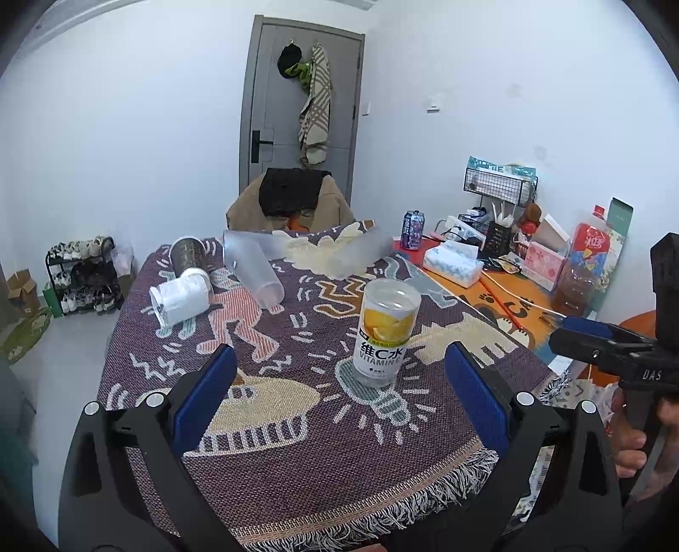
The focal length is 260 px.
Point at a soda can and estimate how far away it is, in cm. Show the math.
Position in the image: (413, 221)
Edges: (409, 249), (416, 210)
Size in the image = √((416 − 409)² + (249 − 210)²) = 40 px
Physical size ≈ 12.1 cm
Depth = focal length × physical size ÷ size in the image = 260 × 12.1 ÷ 40 = 78.7 cm
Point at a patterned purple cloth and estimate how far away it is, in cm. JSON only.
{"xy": [305, 457], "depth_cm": 21.9}
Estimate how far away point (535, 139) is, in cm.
69.9
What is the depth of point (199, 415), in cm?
7.3
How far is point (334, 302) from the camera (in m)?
0.488
